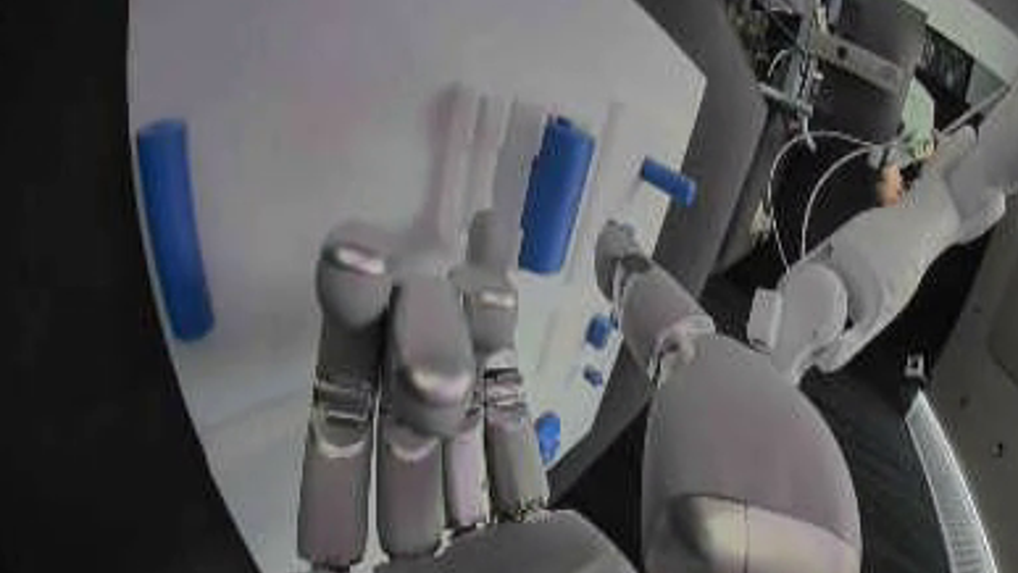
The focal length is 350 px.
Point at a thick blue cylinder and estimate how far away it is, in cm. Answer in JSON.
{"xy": [558, 180], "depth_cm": 15.7}
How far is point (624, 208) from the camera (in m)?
0.269
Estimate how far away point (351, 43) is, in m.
0.091
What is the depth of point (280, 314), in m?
0.108
